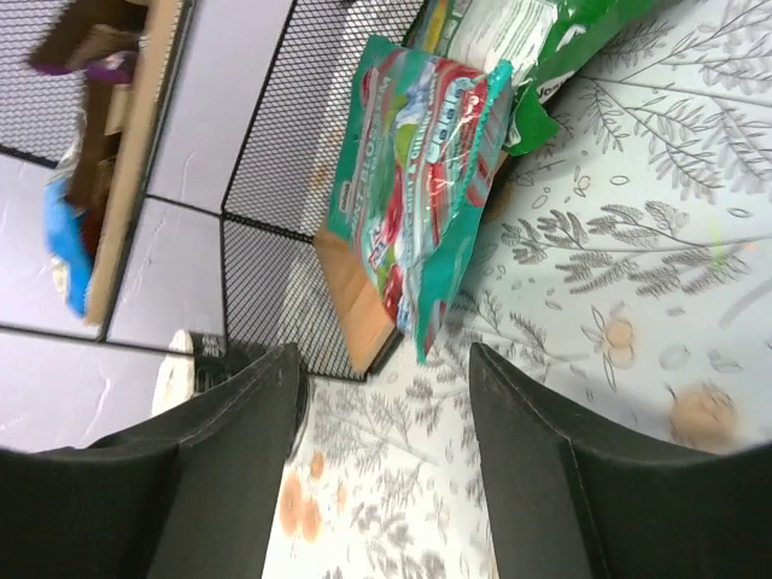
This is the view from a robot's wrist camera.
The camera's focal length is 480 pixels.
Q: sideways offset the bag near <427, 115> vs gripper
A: Right: 2.0 cm
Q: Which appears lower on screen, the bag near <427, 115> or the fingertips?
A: The fingertips
